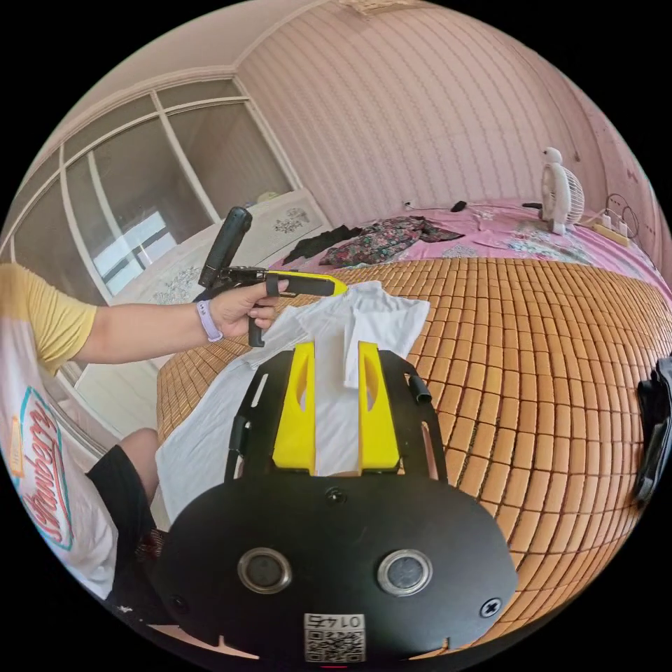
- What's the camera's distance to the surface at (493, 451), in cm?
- Maybe 13.1 centimeters.
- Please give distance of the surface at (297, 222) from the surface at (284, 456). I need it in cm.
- Best guess: 179.5 centimeters.
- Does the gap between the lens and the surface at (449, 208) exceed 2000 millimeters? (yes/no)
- no
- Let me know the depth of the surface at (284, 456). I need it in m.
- The camera is 0.059 meters from the surface at (284, 456).
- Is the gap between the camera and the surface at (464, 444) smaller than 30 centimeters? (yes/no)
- yes
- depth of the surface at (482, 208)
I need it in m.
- The camera is 0.695 meters from the surface at (482, 208).
